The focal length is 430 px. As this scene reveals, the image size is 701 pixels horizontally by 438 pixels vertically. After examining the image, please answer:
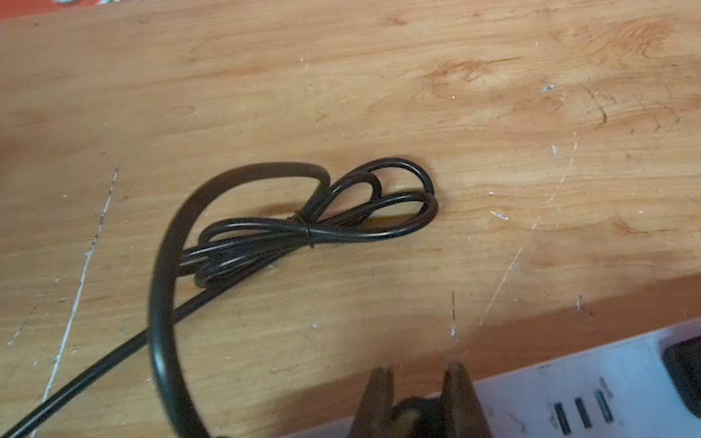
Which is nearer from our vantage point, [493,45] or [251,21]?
[493,45]

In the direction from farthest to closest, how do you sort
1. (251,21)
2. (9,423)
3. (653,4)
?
1. (251,21)
2. (653,4)
3. (9,423)

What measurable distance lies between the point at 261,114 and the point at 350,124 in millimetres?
59

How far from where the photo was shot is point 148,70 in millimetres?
327

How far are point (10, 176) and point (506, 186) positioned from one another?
0.972ft

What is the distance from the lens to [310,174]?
22.2 cm

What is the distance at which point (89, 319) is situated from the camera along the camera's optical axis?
0.738ft

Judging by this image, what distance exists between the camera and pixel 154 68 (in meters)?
0.33

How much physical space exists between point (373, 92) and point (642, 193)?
0.16m

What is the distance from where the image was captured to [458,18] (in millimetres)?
277

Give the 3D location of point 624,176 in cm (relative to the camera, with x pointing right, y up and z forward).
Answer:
(13.2, 1.8, 18.5)

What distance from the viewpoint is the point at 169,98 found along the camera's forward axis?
0.991ft

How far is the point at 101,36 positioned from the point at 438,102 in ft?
0.97

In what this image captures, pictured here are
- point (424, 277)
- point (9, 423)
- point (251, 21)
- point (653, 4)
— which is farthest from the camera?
point (251, 21)

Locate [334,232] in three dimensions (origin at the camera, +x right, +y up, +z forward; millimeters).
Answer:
(-6, -4, 192)

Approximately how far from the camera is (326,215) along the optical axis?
218mm

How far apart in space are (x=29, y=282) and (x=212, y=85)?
13.9cm

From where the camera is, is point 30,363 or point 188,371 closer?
point 188,371

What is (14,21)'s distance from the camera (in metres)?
0.42

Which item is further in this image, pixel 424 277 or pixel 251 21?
pixel 251 21

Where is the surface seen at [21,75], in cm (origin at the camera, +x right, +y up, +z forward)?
(-25.1, 10.8, 36.4)

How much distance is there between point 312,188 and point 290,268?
42mm

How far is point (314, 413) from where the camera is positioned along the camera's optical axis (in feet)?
0.57
